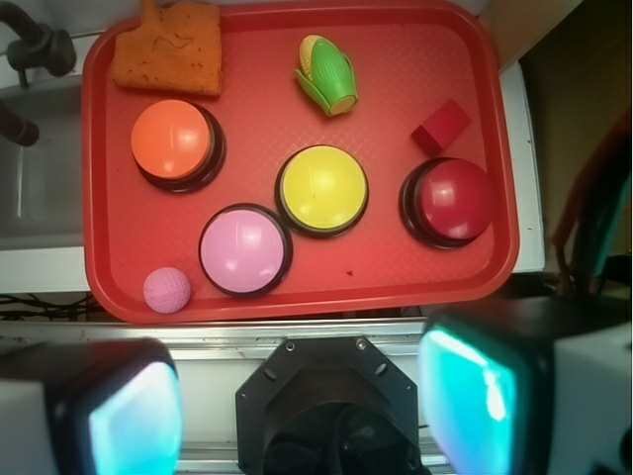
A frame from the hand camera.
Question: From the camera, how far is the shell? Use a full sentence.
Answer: This image doesn't seem to have a shell in it.

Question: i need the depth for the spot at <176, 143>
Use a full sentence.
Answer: In camera coordinates, the spot at <176, 143> has a depth of 276 mm.

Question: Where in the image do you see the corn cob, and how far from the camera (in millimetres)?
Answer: <326, 74>, 276 mm

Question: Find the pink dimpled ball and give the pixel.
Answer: <167, 291>

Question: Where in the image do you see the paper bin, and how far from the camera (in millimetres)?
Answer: I can't spot any paper bin.

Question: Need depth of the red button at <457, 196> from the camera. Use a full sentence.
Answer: The distance between the lens and the red button at <457, 196> is 279 mm.

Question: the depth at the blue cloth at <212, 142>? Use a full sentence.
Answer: The camera can't see the blue cloth from here.

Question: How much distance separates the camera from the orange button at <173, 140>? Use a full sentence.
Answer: The camera is separated from the orange button at <173, 140> by 275 mm.

